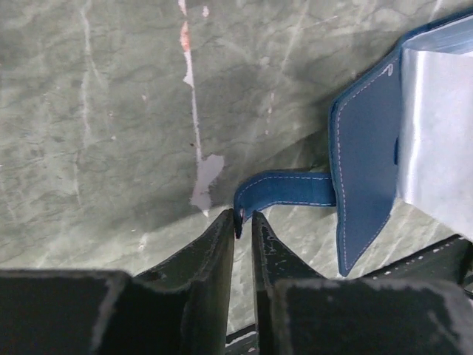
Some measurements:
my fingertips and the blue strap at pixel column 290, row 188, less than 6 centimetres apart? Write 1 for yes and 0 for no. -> 1
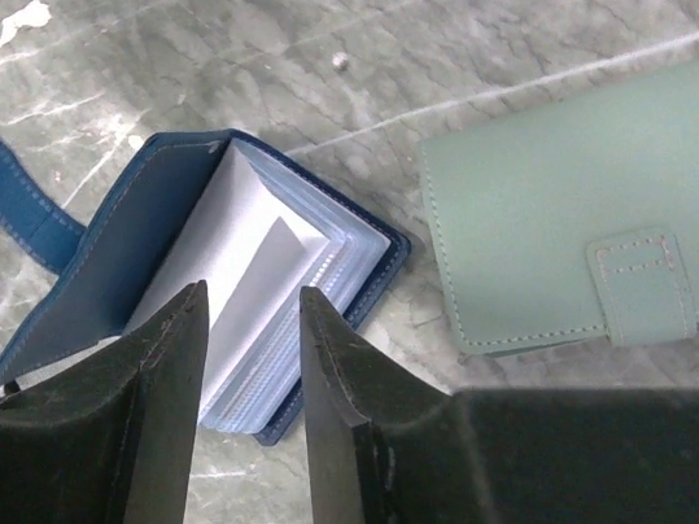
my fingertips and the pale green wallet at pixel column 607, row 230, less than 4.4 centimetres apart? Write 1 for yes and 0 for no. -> 0
